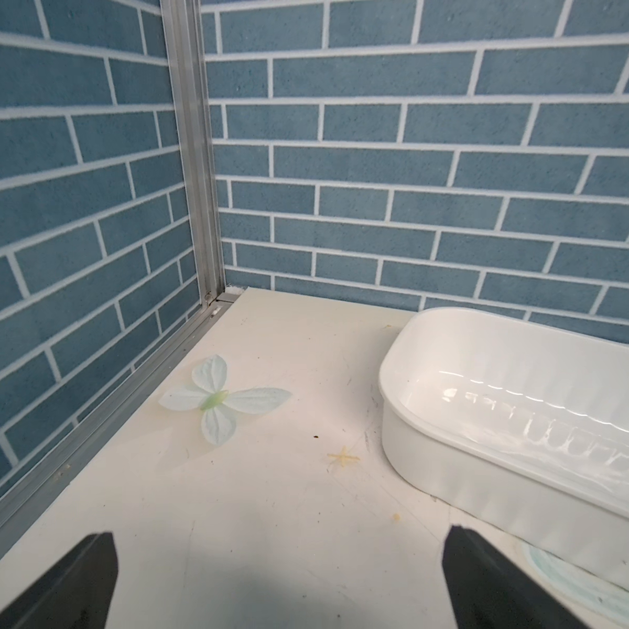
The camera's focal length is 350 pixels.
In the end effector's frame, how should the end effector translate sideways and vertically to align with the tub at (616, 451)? right 26.5 cm / down 11.0 cm
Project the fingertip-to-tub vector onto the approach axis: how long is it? 14.5 cm
